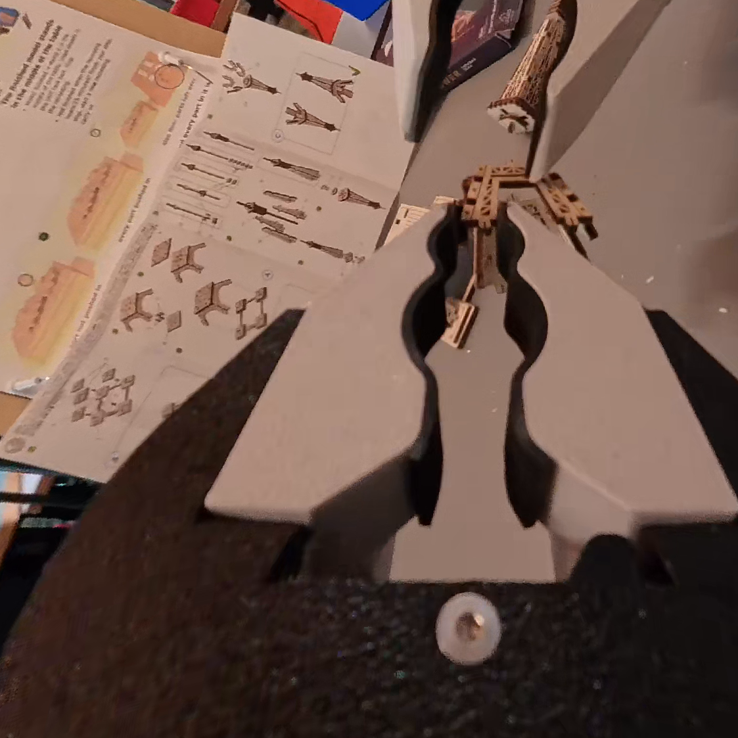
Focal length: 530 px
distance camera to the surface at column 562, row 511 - 71 mm.
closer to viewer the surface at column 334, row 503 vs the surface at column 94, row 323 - The surface at column 334, row 503.
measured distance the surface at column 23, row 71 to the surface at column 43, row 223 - 122 mm.
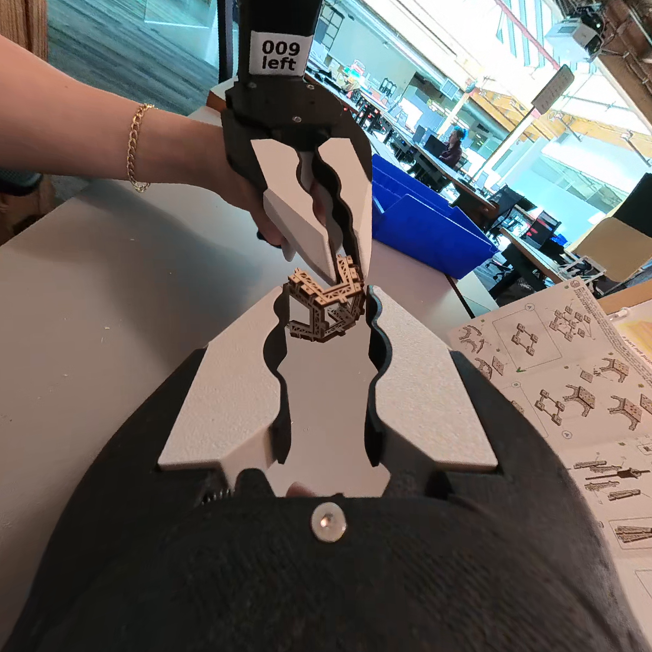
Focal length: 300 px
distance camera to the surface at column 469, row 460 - 64 mm.
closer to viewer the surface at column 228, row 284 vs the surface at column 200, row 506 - The surface at column 200, row 506.
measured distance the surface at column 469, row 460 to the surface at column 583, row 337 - 380 mm.
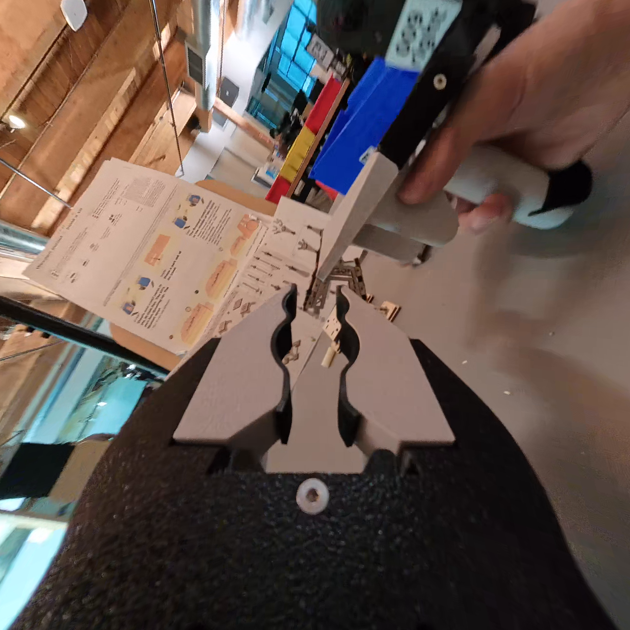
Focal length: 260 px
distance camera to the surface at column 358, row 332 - 99 mm.
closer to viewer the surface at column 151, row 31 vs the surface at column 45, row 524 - The surface at column 151, row 31.
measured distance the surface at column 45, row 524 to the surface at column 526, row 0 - 6898 mm.
